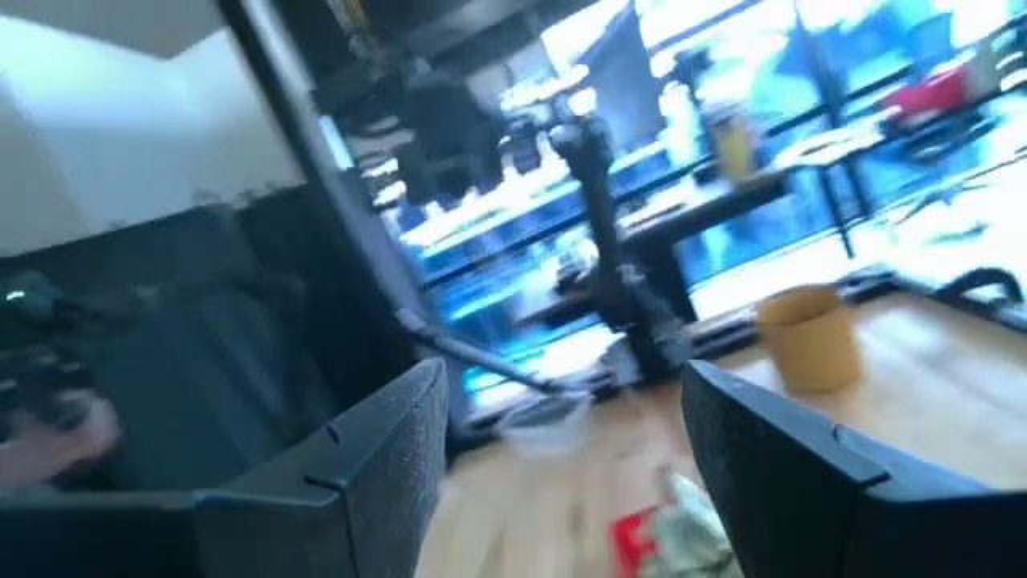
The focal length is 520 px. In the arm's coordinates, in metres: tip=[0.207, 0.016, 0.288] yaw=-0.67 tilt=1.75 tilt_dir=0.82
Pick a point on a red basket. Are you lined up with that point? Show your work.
Red basket: pixel (633, 543)
Where the gripper would land if it went straight down: below the picture
Error right in the picture ≈ -0.031 m
Error up in the picture ≈ 0.303 m
Picture right, in the arm's axes = (cos(yaw), sin(yaw)) = (cos(-0.67), sin(-0.67)) = (0.784, -0.621)
Picture up, in the arm's axes = (-sin(yaw), cos(yaw)) = (0.621, 0.784)
Move = error right * picture right + error up * picture up = -0.031 * (0.784, -0.621) + 0.303 * (0.621, 0.784) = (0.164, 0.257) m
Goal = tip + move = (0.207, 0.016) + (0.164, 0.257) = (0.371, 0.273) m
Distance to move = sqrt(0.164^2 + 0.257^2) = 0.305 m
Lined up (within 0.02 m)? 0.305 >= 0.02, so no
